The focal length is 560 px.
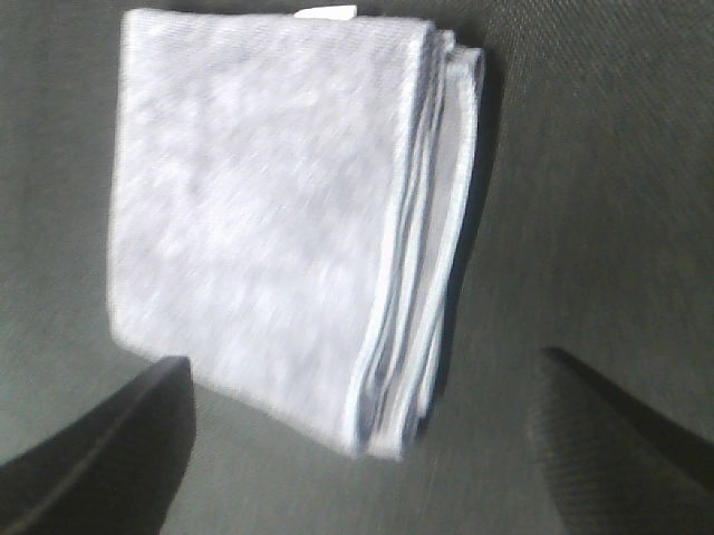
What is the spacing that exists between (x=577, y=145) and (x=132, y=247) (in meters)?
0.204

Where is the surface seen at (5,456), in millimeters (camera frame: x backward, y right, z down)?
(-378, -237, 140)

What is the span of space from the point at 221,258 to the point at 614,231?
0.156m

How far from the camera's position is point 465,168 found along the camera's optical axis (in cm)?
20.0

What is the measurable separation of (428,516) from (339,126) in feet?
0.529

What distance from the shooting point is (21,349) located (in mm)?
355

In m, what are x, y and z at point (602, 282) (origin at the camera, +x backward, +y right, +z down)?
(-0.191, 0.084, 0.012)

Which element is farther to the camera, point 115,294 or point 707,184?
point 115,294

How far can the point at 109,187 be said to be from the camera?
0.987 feet

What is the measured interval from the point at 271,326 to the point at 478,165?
10.6 centimetres

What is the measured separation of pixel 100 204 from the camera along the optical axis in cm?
30.6

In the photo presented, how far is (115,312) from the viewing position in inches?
11.25

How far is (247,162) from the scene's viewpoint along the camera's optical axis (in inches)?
9.20

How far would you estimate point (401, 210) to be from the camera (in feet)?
0.665

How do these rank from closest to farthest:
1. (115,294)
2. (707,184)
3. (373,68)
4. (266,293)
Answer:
(707,184), (373,68), (266,293), (115,294)

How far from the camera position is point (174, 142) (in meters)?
0.252

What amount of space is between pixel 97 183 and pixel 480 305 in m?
0.218

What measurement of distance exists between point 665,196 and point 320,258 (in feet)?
0.398

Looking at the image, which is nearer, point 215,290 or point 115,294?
point 215,290

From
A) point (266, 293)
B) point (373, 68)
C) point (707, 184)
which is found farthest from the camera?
point (266, 293)

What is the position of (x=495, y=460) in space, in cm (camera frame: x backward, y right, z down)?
(-21.4, 5.3, 8.1)

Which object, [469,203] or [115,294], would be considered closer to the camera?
[469,203]

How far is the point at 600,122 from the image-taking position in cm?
18.8
